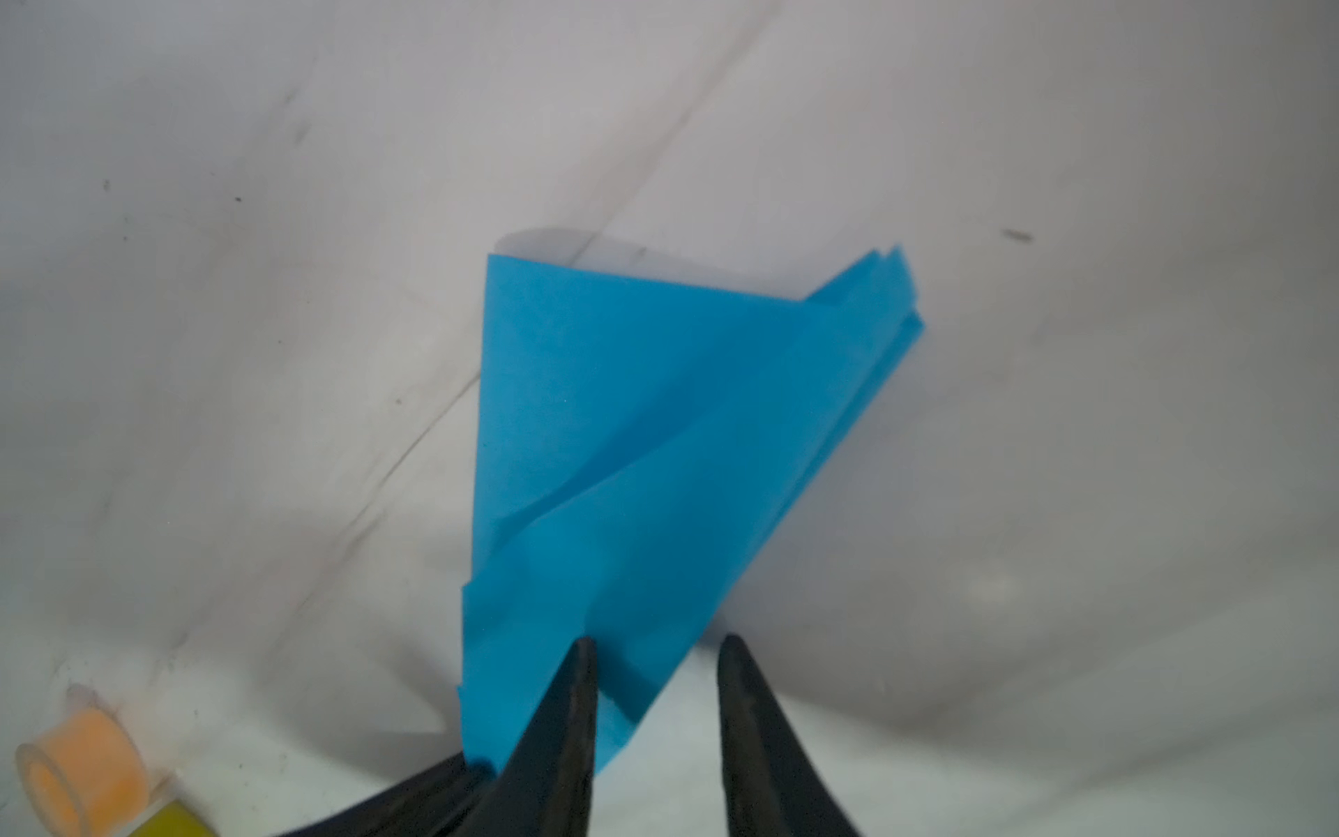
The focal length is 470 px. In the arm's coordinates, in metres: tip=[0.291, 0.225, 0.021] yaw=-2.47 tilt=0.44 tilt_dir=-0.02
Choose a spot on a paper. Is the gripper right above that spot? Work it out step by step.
Paper: at (653, 448)
Where the gripper would land: (655, 647)
Offset right in the image ≈ -0.001 m
Offset up in the image ≈ 0.040 m
Image right, in the arm's axes = (cos(yaw), sin(yaw)) = (cos(-2.47), sin(-2.47)) = (-0.783, -0.622)
Image up, in the arm's axes = (-sin(yaw), cos(yaw)) = (0.622, -0.783)
Move = offset right * image right + offset up * image up = -0.001 * (-0.783, -0.622) + 0.040 * (0.622, -0.783) = (0.026, -0.031) m
Target = tip + move = (0.291, 0.225) + (0.026, -0.031) = (0.317, 0.194) m
Distance to move = sqrt(0.026^2 + (-0.031)^2) = 0.040 m
Lined up (within 0.02 m)? 0.040 >= 0.02, so no
